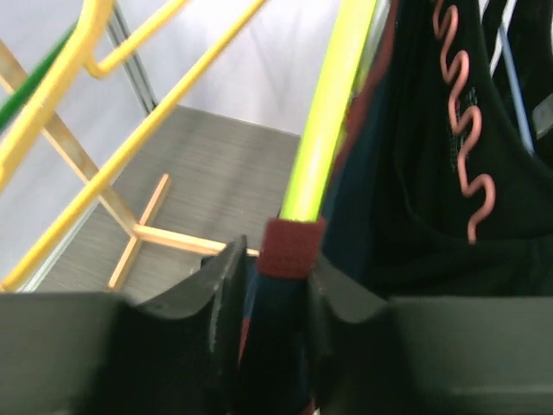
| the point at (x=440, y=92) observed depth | 10.2 inches. |
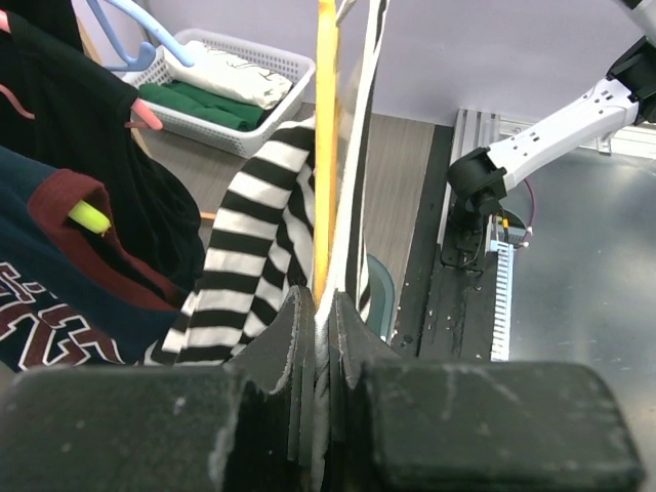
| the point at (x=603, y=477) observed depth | 1.1 inches. |
